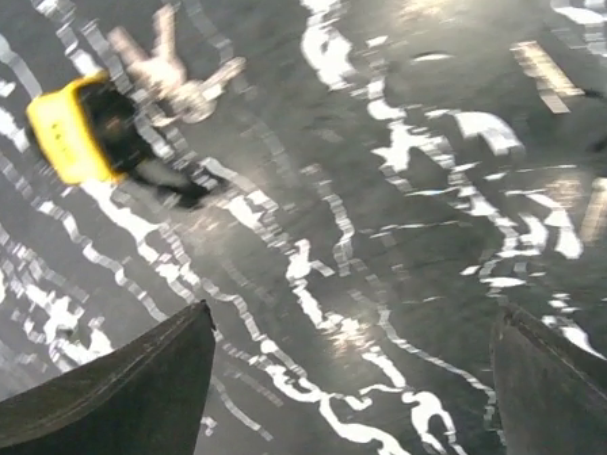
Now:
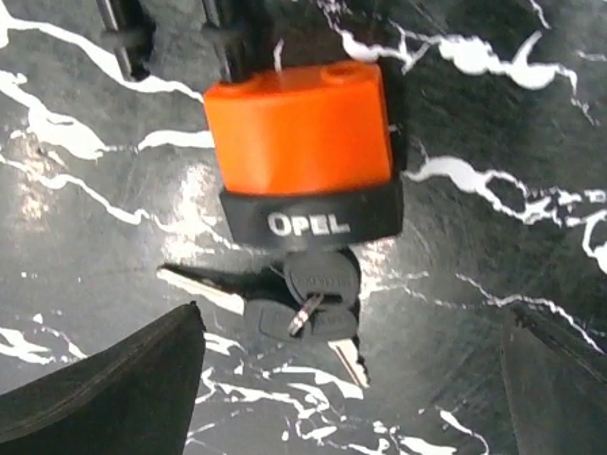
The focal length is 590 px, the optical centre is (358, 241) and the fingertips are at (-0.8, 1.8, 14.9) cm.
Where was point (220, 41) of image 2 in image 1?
out of view
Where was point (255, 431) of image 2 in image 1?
[449, 251]
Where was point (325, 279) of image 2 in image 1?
out of view
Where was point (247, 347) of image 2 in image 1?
[527, 154]
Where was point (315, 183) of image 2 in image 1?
out of view
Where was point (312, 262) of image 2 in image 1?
out of view
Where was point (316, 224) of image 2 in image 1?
out of view
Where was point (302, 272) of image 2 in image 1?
out of view
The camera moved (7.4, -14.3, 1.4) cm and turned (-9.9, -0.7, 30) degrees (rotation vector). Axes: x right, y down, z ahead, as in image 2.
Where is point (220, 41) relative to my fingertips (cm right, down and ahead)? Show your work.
In image 1: out of view, so can't triangulate
Depth ≈ 13.3 cm
Right of the camera = (x - centre x) · depth / focal length = (220 - 358) · 13.3 / 590 = -3.1 cm
Down from the camera = (y - centre y) · depth / focal length = (41 - 241) · 13.3 / 590 = -4.5 cm
Offset = (right, down, depth) - fingertips = (-3.1, -4.5, 13.3) - (-0.8, 1.8, 14.9) = (-2.3, -6.3, -1.6) cm
If I closed now, would that point be between the fingertips? no
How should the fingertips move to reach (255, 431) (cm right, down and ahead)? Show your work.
In image 1: (449, 251)
Lens distortion: small
Without the rotation = (449, 251) rotated by (9.9, 0.7, -30) degrees = (424, 103)
Parallax in y = 103 - 431 = -328 px
Pixels from centre = 103 - 241 = -138 px
Depth = (focal length · move down - pixels from centre · move ahead) / parallax = (590 · (-14.3) - (-138) · 1.4) / (-328) = (-8437 - (-193.2)) / (-328) = -8243.8 / (-328) = 25.1 cm
Right of the camera = (x - centre x) · depth / focal length = (255 - 358) · 25.1 / 590 = -4.4 cm
Down from the camera = (y - centre y) · depth / focal length = (431 - 241) · 25.1 / 590 = 8.1 cm
Offset = (right, down, depth) - fingertips = (-4.4, 8.1, 25.1) - (-0.8, 1.8, 14.9) = (-3.6, 6.3, 10.2) cm
If I closed now, would that point be between the fingertips? no
